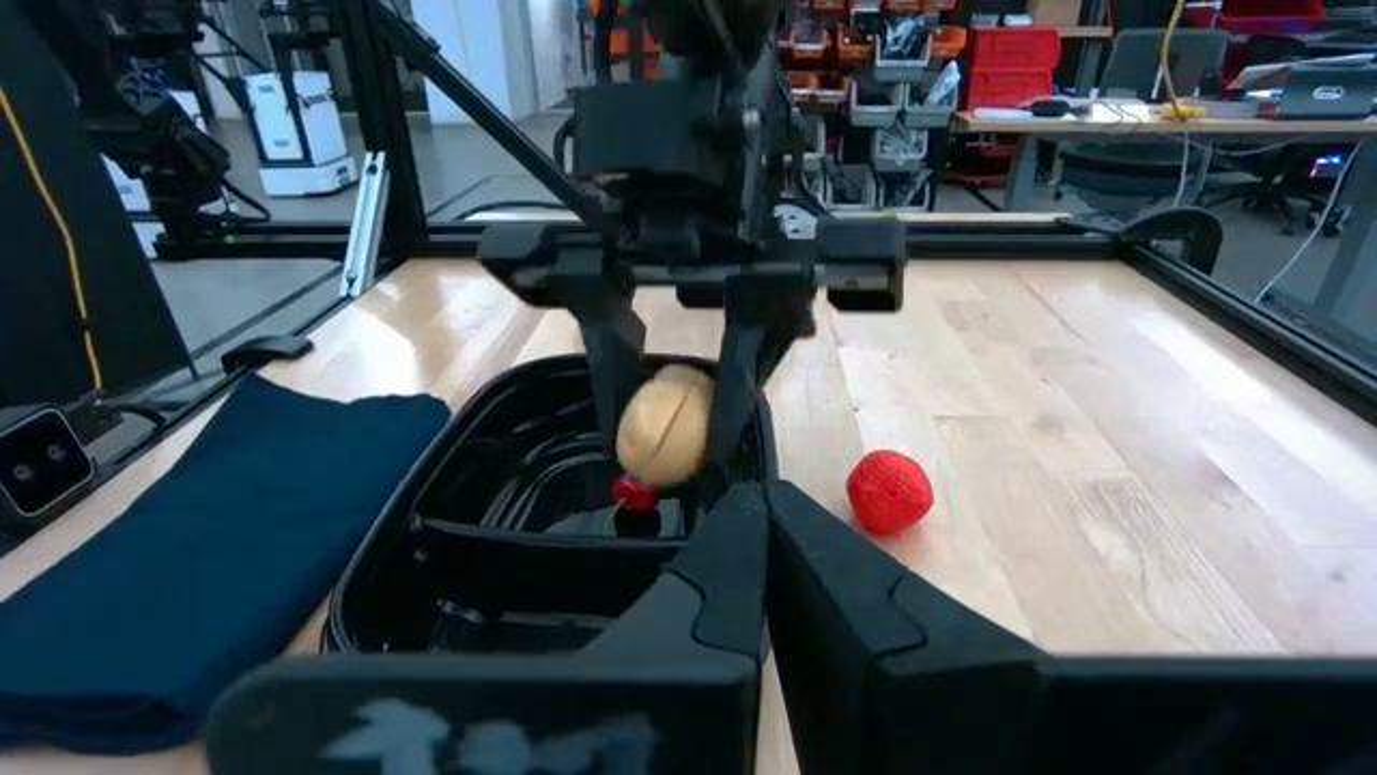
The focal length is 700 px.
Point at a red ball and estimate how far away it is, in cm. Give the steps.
Position in the image: (887, 483)
Endpoints: (878, 450), (901, 531)
Size in pixels = √((901 - 878)² + (531 - 450)²) = 84 px
Physical size ≈ 3.9 cm
Depth = focal length · physical size / size in pixels = 700 · 3.9 / 84 = 32.5 cm
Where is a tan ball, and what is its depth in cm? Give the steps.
Position in the image: (661, 429)
Endpoints: (654, 485), (674, 364)
Size in pixels = √((674 - 654)² + (485 - 364)²) = 123 px
Physical size ≈ 5.2 cm
Depth = focal length · physical size / size in pixels = 700 · 5.2 / 123 = 29.6 cm
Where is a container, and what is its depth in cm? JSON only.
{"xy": [500, 567], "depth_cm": 27.8}
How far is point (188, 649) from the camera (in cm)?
25.6
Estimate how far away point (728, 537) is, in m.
0.083
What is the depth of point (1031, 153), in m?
2.458
